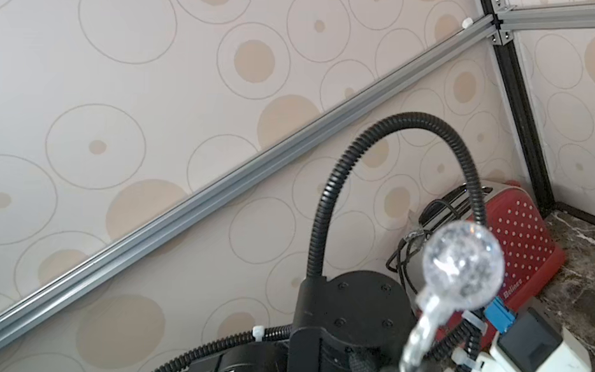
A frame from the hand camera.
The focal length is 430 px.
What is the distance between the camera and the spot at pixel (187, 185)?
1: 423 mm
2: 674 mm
2
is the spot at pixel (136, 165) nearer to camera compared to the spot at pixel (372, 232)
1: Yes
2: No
1
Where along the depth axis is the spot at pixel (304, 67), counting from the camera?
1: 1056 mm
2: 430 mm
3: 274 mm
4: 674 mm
4
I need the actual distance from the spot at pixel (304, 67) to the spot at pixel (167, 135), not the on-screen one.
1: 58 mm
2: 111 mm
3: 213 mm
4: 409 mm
3
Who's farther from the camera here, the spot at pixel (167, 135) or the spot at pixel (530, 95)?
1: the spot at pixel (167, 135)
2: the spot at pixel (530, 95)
2
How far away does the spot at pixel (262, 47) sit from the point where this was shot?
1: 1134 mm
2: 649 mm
2
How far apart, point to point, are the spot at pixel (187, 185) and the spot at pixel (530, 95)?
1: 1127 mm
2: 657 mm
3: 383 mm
2
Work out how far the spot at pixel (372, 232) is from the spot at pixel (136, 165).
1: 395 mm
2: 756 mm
1
